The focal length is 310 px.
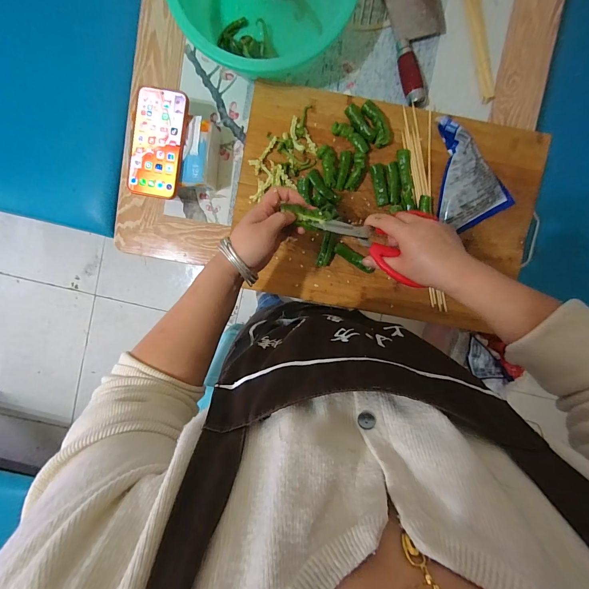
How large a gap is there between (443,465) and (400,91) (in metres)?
0.579

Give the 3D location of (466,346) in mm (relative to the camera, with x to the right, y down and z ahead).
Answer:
(556, 168, 1004)

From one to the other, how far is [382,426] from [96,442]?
21.2 cm

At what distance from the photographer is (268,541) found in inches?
5.56

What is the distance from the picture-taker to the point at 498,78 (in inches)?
21.10

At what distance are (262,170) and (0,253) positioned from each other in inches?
53.03

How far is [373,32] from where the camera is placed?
1.727 feet

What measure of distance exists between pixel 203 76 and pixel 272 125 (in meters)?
0.156

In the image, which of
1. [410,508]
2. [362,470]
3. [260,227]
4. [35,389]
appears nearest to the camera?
[410,508]

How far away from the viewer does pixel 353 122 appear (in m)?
0.496

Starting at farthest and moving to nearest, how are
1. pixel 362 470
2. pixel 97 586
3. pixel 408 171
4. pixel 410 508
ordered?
pixel 408 171 → pixel 362 470 → pixel 410 508 → pixel 97 586

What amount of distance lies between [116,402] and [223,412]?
0.397 feet

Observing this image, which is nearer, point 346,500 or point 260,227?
point 346,500

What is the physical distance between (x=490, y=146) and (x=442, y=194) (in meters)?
0.118

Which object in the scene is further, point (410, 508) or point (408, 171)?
point (408, 171)

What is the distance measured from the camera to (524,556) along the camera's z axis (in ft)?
0.454

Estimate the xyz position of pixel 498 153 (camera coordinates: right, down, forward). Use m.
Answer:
(0.339, -0.235, 0.515)

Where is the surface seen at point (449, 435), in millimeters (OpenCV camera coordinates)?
(94, 85, 188)

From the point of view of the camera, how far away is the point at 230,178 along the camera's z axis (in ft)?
1.799

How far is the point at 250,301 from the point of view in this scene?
4.296ft

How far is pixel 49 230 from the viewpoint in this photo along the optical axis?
1.242 meters

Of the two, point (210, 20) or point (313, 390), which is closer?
point (313, 390)

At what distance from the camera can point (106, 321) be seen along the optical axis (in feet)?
4.276
